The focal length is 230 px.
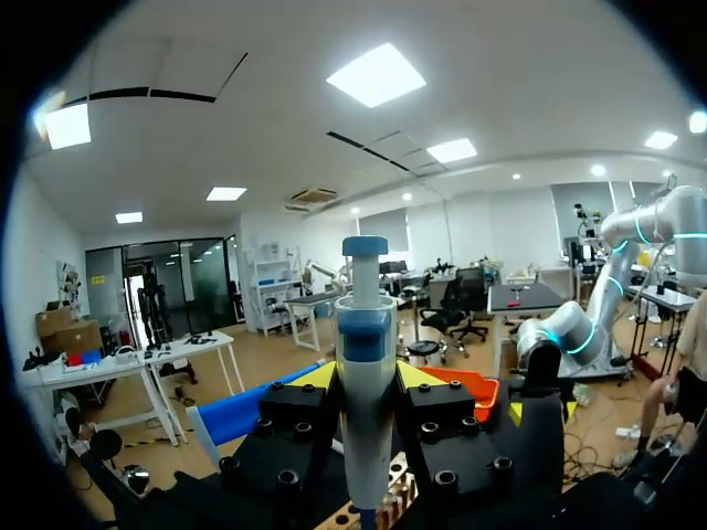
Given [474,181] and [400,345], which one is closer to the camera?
[400,345]

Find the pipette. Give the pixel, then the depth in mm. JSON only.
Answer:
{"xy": [365, 366], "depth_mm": 82}

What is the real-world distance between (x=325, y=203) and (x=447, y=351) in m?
4.002

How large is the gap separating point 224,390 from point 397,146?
3575 millimetres

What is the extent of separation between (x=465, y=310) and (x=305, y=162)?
9.487 ft

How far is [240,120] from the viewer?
5.120ft

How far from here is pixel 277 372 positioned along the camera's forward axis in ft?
8.488

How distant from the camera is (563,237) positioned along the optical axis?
3.546 meters

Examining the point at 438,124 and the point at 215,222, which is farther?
the point at 215,222

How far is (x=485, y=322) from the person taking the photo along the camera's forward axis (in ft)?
11.480

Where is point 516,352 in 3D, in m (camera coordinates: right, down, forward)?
(1.467, 0.741, 1.855)

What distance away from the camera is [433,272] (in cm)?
454.2

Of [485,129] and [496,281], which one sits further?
[496,281]

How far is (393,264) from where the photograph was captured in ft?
19.535

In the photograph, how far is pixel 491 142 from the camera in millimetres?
2424

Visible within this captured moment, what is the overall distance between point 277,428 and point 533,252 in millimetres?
5305

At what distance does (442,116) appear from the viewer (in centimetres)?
191.7

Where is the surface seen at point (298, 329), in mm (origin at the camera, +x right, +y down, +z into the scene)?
(-1304, 1039, 4398)
